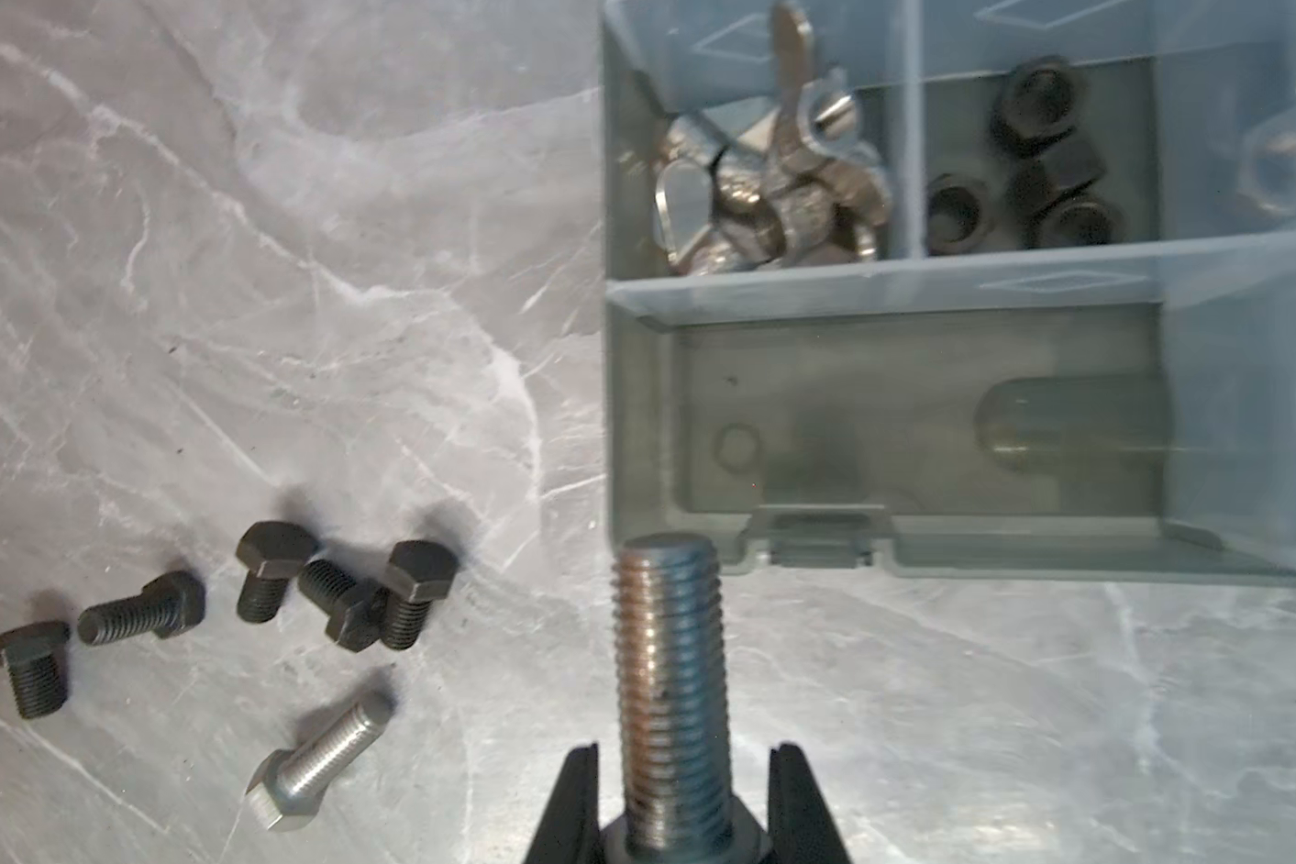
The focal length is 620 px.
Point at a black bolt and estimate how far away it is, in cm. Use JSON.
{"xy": [26, 648], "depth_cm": 24.8}
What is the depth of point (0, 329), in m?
0.273
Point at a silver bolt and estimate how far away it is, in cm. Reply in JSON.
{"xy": [289, 782], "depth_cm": 21.8}
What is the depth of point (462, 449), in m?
0.223
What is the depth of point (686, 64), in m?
0.172
